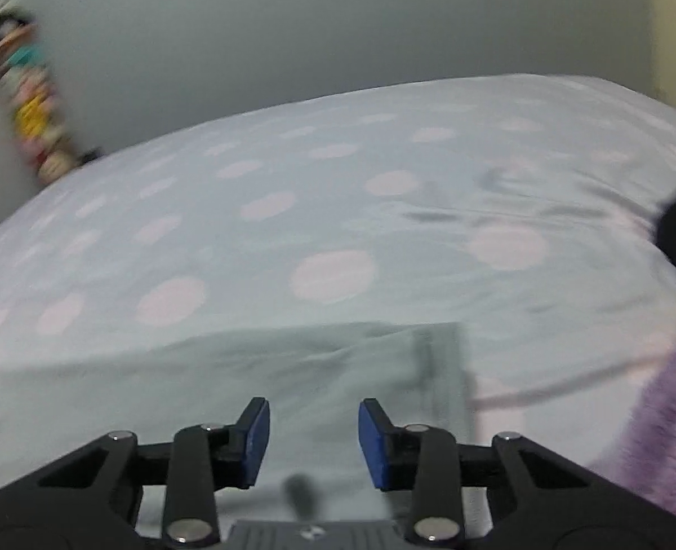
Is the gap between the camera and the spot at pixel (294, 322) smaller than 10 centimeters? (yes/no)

No

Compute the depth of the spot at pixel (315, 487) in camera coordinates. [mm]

166

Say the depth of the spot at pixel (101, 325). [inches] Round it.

14

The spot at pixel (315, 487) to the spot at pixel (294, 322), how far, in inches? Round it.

6

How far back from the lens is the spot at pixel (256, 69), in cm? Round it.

155

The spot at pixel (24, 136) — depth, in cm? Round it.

149

